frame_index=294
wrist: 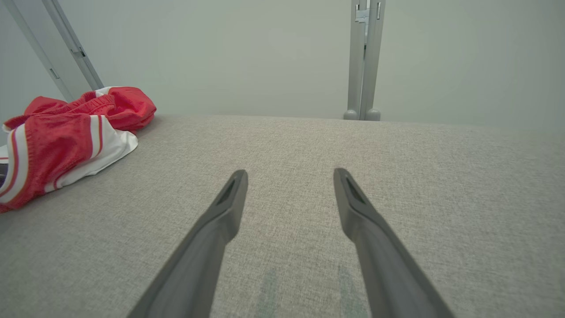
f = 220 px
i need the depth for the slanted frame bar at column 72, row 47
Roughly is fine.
approx. 72 centimetres
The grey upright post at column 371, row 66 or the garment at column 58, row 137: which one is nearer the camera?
the garment
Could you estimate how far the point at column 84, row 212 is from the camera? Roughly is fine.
approx. 22 centimetres
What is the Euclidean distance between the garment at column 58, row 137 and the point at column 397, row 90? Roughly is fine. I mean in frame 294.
approx. 67 centimetres
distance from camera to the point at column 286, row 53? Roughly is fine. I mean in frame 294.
approx. 59 centimetres
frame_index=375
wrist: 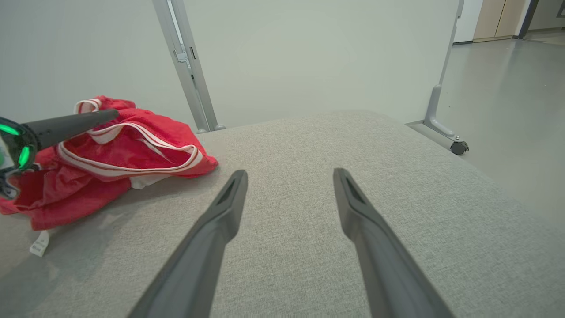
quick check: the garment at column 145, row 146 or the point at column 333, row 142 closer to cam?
the garment at column 145, row 146
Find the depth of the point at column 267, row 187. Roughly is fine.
approx. 28 centimetres
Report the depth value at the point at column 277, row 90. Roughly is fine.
approx. 76 centimetres
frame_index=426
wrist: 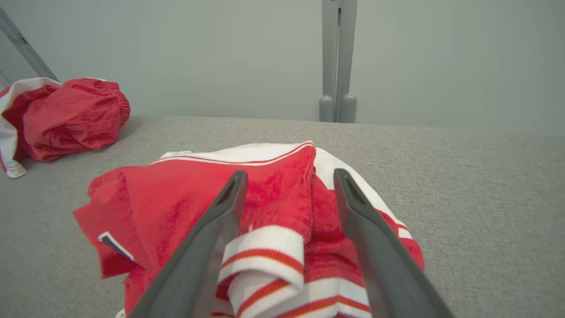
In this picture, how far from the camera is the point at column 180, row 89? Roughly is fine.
approx. 67 centimetres
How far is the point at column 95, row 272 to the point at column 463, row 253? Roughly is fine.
approx. 30 centimetres
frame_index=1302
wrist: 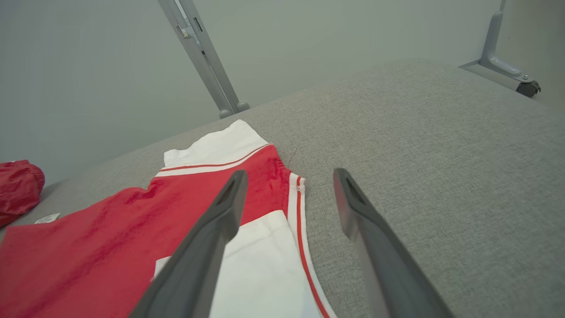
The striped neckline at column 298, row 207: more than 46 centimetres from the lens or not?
no
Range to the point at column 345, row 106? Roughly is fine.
approx. 31 centimetres
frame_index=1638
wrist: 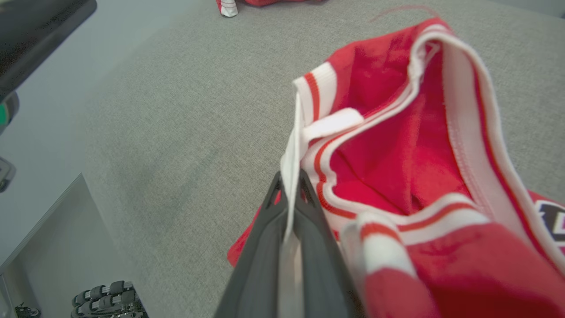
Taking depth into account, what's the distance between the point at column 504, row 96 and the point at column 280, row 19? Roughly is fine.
approx. 27 centimetres
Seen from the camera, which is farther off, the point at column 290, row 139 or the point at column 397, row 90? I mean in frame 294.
the point at column 397, row 90
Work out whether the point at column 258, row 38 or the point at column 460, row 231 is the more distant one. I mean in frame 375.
the point at column 258, row 38
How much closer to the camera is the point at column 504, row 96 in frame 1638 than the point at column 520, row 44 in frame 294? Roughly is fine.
26 centimetres
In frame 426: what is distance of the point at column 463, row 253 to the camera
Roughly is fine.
approx. 16 centimetres
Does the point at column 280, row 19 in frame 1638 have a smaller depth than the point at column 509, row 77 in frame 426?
yes
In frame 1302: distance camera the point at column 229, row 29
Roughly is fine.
approx. 59 centimetres
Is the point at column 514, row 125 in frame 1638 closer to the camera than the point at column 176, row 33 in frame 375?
yes
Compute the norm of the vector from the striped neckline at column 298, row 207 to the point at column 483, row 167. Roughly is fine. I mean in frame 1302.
approx. 17 centimetres
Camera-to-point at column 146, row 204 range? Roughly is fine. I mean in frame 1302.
approx. 26 centimetres
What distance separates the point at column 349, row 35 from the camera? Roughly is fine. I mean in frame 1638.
approx. 25 centimetres
